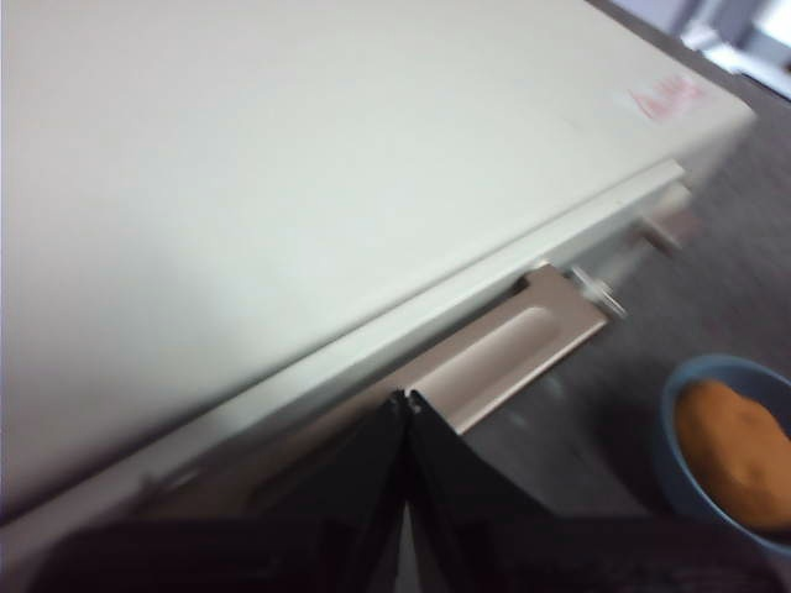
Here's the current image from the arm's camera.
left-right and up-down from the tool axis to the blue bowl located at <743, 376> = Right: 8.5 in, then down: 4.1 in.
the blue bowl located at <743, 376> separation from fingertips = 12.8 in.
